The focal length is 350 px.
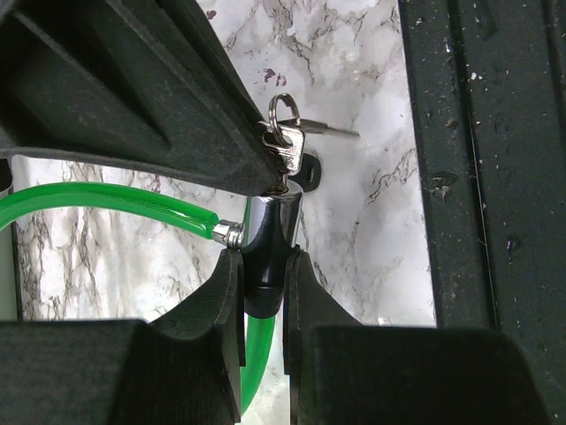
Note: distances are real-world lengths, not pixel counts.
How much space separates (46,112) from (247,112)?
64 millimetres

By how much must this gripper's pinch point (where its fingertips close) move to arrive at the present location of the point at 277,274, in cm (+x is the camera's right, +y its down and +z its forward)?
(0.3, 0.3, -1.5)

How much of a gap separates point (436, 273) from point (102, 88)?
0.191 metres

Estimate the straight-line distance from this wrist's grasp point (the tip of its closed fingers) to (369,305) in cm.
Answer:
9.8

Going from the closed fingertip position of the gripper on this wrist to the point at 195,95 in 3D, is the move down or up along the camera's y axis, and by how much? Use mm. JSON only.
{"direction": "up", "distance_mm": 54}

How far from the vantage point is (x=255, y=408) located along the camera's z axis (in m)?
0.250

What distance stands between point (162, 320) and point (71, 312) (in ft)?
1.073

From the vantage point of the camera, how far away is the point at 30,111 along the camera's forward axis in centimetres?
10.9

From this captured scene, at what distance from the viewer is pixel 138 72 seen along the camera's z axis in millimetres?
101

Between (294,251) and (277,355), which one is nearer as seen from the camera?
(294,251)

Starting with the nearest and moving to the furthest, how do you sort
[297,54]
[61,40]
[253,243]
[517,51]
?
[61,40], [253,243], [517,51], [297,54]

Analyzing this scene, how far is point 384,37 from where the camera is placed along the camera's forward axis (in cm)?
21.9

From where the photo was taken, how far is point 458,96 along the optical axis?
0.673 feet

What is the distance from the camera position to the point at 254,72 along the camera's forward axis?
258mm

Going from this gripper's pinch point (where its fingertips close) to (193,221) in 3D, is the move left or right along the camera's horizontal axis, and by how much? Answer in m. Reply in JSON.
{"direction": "left", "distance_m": 0.031}

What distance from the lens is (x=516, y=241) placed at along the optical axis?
0.614 feet

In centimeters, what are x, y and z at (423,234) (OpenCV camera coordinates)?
(8.1, 1.0, 20.5)

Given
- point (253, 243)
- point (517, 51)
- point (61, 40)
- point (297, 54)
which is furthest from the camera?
point (297, 54)

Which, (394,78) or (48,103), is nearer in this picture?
(48,103)

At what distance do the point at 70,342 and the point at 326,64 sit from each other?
9.31 inches

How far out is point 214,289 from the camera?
0.099 meters

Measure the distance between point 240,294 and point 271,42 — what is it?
199mm

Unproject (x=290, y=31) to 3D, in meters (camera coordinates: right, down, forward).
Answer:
(0.003, -0.132, 0.246)

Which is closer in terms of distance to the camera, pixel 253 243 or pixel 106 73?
pixel 106 73

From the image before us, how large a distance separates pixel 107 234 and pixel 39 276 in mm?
114

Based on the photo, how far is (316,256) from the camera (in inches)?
9.19

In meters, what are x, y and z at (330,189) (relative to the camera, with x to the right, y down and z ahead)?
(0.029, -0.018, 0.231)
